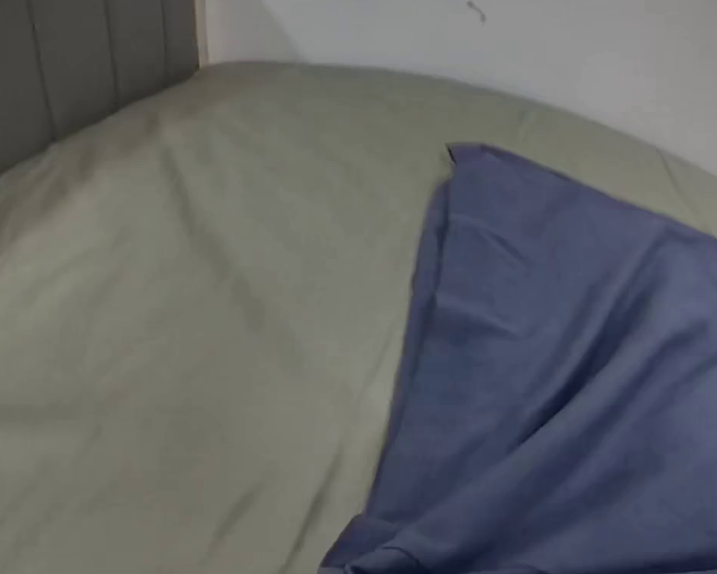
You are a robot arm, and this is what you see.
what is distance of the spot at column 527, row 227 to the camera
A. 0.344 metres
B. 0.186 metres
A.
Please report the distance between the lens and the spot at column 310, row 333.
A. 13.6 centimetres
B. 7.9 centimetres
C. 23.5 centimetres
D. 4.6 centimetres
C.
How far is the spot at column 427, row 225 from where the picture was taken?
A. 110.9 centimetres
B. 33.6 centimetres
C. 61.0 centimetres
B.
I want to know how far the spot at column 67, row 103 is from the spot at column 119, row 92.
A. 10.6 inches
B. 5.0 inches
B.
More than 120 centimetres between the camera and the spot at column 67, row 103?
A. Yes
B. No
B.
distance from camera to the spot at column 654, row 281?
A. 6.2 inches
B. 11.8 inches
B.
